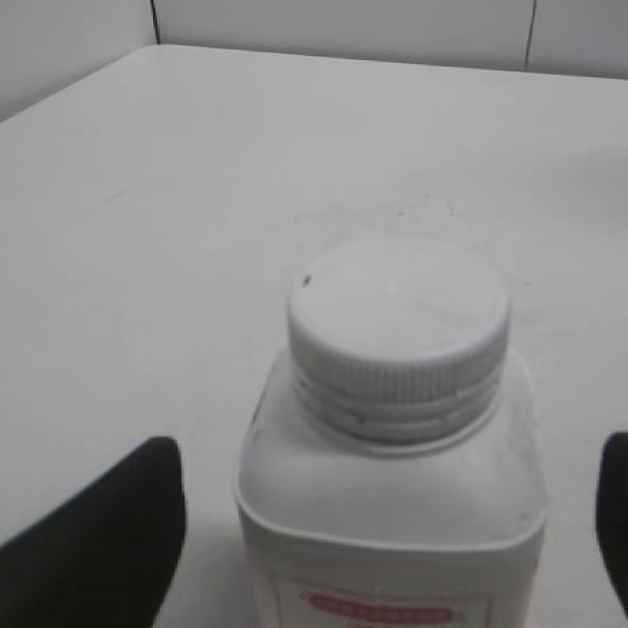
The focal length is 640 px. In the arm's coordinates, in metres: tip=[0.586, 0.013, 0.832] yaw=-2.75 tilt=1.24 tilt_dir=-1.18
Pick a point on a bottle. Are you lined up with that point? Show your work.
Bottle: pixel (390, 504)
Where the gripper would land if lowered straight down: (391, 482)
Offset right in the picture: about -0.001 m
Offset up in the picture: about -0.010 m
Picture right, in the arm's axes = (cos(yaw), sin(yaw)) = (cos(-2.75), sin(-2.75)) = (-0.924, -0.382)
Picture up, in the arm's axes = (-sin(yaw), cos(yaw)) = (0.382, -0.924)
Move = offset right * picture right + offset up * picture up = -0.001 * (-0.924, -0.382) + (-0.010) * (0.382, -0.924) = (-0.003, 0.010) m
Goal = tip + move = (0.586, 0.013) + (-0.003, 0.010) = (0.583, 0.023) m
Distance to move = sqrt((-0.003)^2 + 0.010^2) = 0.010 m
Lined up (within 0.02 m)? 0.010 < 0.02, so yes
